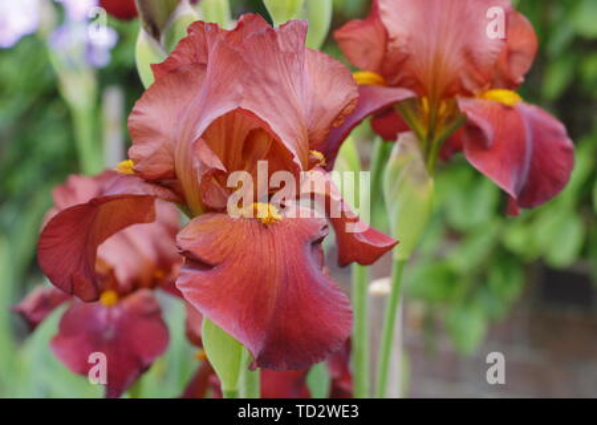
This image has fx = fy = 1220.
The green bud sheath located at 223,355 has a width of 1.3 centimetres.
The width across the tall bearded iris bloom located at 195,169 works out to 12.8 centimetres.
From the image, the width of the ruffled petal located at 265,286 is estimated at 6.8 centimetres.
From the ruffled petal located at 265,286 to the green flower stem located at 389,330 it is 14.0 centimetres.
